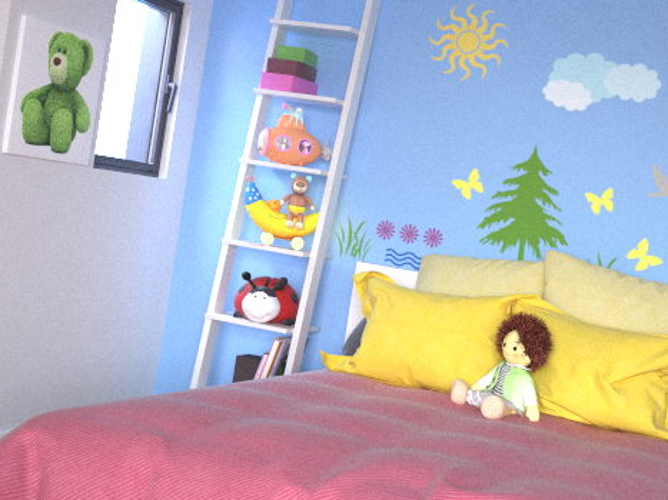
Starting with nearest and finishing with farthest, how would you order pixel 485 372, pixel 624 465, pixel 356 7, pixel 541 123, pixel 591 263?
pixel 624 465 < pixel 485 372 < pixel 591 263 < pixel 541 123 < pixel 356 7

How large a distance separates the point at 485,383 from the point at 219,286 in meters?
1.31

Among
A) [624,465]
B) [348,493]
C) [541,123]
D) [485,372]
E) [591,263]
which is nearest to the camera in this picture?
[348,493]

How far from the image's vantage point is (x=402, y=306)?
4.10m

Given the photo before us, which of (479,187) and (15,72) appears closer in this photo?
(15,72)

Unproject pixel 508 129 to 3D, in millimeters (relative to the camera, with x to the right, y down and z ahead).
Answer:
(642, -445, 4630)

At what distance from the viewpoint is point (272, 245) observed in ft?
15.9

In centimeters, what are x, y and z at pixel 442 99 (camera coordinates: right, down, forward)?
(41, -57, 473)

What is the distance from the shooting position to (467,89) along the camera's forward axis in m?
4.70

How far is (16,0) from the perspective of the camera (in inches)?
160

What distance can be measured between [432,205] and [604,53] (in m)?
0.84

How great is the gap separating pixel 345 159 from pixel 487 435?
1673mm

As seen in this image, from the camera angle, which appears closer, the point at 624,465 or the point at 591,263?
the point at 624,465

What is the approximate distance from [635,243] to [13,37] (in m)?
2.20

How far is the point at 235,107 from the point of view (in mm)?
5083

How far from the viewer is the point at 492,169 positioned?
15.3 ft

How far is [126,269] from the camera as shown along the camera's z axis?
4871 millimetres

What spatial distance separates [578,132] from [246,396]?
1.79 m

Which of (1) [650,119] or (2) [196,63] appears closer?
(1) [650,119]

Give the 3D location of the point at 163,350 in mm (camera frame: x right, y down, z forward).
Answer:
(-685, 408, 5185)

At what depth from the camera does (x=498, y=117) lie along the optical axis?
465cm

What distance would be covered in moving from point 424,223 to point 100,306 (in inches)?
48.7

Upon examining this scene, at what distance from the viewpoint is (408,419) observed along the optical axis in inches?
136
